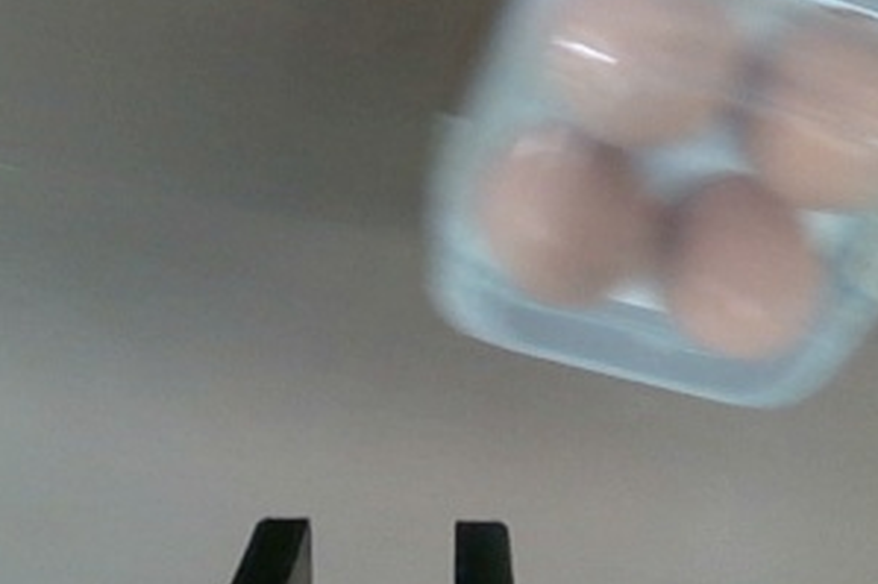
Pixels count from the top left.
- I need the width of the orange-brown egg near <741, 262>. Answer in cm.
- 3.9 cm
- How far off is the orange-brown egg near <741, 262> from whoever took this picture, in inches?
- 10.9 in
